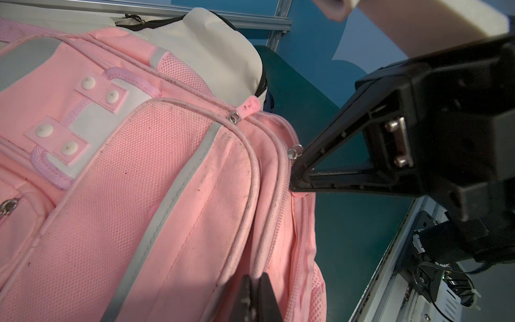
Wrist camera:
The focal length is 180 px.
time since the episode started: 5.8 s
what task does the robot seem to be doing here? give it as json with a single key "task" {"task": "working the zipper on a pink bag"}
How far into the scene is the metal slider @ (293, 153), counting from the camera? About 12.8cm.
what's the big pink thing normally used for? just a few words carrying your stuff around
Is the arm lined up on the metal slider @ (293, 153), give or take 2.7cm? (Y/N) N.
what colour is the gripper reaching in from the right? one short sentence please it's black.
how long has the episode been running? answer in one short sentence it's been running for 5.8 s.
